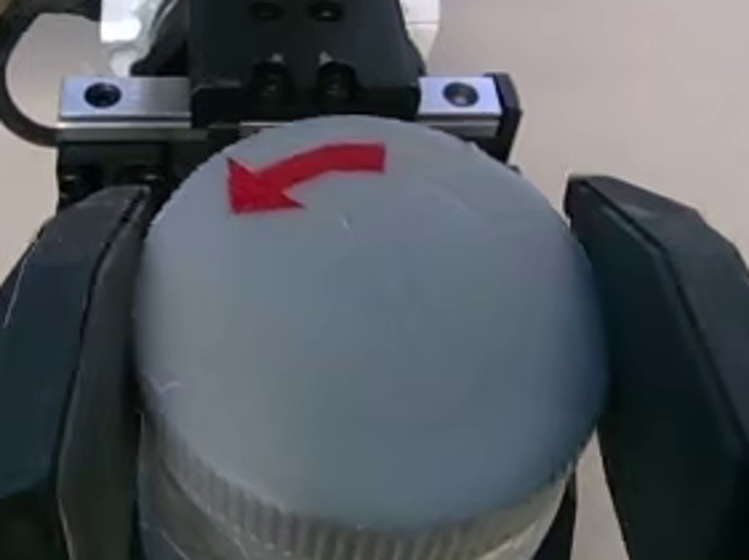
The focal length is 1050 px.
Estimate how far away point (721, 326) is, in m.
0.092
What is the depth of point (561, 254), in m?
0.112
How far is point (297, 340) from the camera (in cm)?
10.4
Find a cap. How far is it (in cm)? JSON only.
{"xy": [361, 345], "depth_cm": 10.4}
